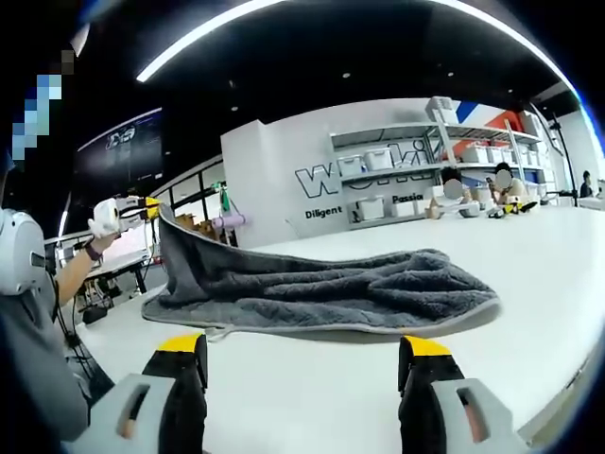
depth of the spot at pixel [335, 115] ... 8.4 feet.
the spot at pixel [449, 305] vs the spot at pixel [248, 355] nearer ... The spot at pixel [449, 305].
the spot at pixel [350, 197] minus the spot at pixel [343, 347] depth ... 8.3 feet.
sensor-to-spot at pixel [385, 184] distance ... 8.5 feet.
the spot at pixel [302, 143] depth ... 9.0 feet.
est. distance the spot at pixel [335, 115] to the spot at pixel [248, 355] ... 10.5 feet.
